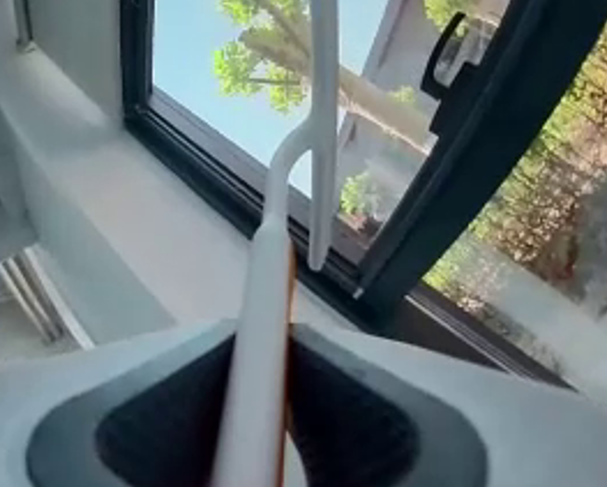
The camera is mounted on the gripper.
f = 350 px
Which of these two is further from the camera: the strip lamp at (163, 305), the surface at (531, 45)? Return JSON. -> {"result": null}
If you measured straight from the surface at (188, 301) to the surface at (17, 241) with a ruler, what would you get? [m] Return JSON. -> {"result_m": 1.682}
